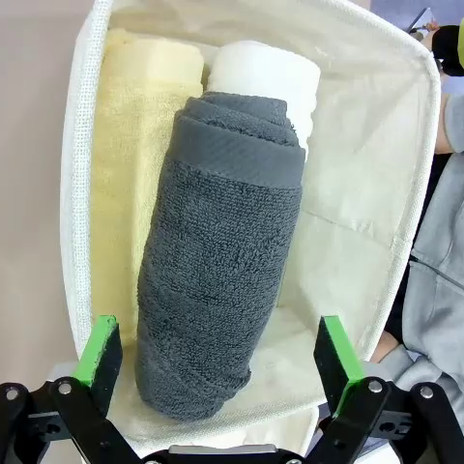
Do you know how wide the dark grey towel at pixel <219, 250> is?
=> ~7.2 centimetres
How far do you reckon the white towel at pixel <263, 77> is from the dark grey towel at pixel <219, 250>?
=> ~12.4 centimetres
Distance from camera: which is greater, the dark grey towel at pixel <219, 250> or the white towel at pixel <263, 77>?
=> the white towel
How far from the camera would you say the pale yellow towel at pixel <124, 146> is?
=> ~19.4 centimetres
